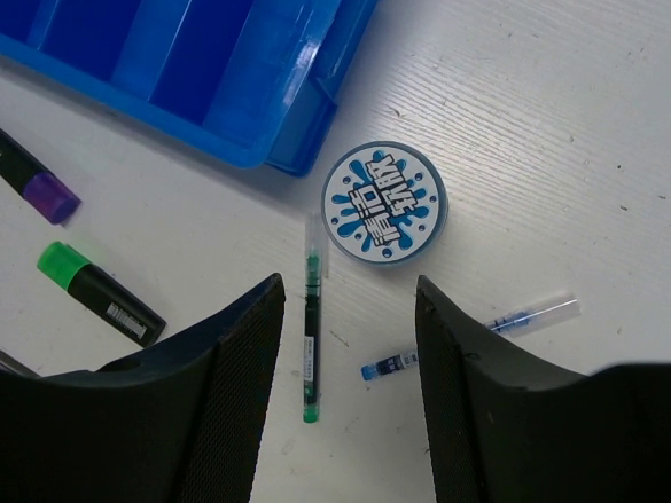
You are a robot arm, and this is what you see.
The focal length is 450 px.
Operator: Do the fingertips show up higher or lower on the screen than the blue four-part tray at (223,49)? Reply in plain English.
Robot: In the photo, the fingertips appear lower than the blue four-part tray at (223,49).
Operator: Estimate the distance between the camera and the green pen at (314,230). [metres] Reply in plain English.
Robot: Maybe 0.297 m.
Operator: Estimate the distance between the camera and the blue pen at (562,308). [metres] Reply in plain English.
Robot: Maybe 0.275 m.
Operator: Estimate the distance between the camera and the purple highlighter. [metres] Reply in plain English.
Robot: Maybe 0.331 m.
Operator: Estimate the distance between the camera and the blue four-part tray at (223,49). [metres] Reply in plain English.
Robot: Maybe 0.299 m.
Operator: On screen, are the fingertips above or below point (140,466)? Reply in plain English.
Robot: The fingertips appear above point (140,466) in the image.
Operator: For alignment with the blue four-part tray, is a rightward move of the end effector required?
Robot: No.
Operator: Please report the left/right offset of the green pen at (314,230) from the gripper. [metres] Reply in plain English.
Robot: For the green pen at (314,230): 0.029 m to the left.
